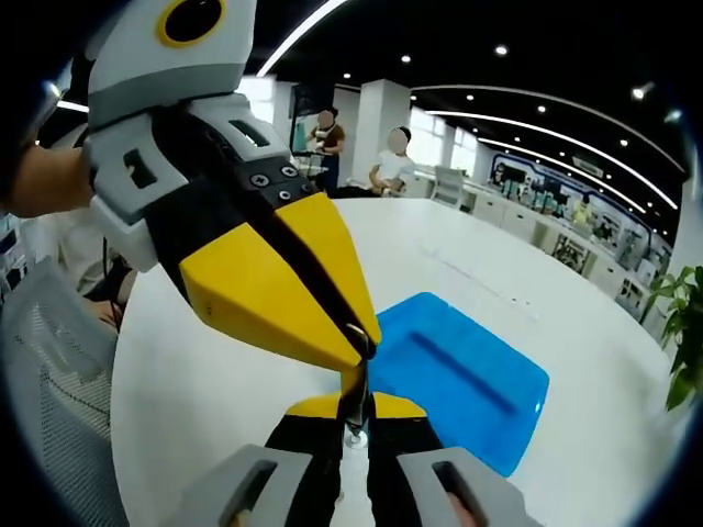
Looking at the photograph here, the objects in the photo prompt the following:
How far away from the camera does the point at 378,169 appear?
84.29 inches

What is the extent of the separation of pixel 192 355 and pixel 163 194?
21.6 cm

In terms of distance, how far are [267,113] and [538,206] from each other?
5.551 m

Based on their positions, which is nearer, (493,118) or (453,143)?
(493,118)

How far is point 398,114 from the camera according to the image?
10.207 ft

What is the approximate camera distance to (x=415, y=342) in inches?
9.91

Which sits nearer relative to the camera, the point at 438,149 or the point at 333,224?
the point at 333,224

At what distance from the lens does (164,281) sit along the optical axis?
28.9 centimetres

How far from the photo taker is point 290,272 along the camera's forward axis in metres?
0.055

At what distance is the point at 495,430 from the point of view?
6.00 inches

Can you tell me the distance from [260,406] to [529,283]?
561 mm

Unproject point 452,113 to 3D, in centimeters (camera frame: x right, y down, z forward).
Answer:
(216.9, -369.4, 385.1)

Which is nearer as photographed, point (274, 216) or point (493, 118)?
point (274, 216)

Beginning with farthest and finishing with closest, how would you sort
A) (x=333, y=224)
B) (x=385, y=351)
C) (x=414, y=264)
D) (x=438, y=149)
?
1. (x=438, y=149)
2. (x=414, y=264)
3. (x=385, y=351)
4. (x=333, y=224)

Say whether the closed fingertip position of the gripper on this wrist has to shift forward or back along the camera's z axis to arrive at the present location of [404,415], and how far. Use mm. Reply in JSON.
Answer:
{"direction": "back", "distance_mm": 48}

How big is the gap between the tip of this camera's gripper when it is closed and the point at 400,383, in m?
0.093

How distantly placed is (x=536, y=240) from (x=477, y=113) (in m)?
3.357

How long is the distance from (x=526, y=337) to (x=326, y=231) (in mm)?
353

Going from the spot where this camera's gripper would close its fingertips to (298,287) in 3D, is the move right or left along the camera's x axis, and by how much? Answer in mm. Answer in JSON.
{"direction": "left", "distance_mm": 17}

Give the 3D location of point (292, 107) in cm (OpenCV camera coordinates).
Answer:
(-51.8, -144.7, 150.1)

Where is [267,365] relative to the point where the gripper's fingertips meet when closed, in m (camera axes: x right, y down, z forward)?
(-0.089, 0.022, 0.079)

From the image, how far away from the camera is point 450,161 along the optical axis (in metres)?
4.927

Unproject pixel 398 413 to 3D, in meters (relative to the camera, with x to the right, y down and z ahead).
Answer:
(0.017, 0.052, 0.079)

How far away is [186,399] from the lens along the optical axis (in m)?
0.149

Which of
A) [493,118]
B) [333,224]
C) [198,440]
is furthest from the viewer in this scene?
[493,118]

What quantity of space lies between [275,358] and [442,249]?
43.5 cm

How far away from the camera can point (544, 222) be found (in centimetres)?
175.9
